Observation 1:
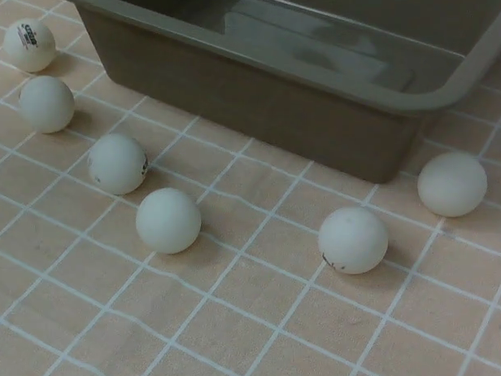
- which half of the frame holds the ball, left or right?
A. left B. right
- A
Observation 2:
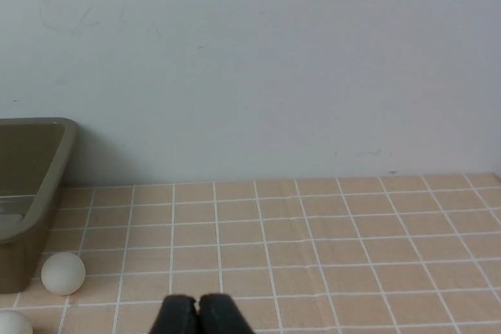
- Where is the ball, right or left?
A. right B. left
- B
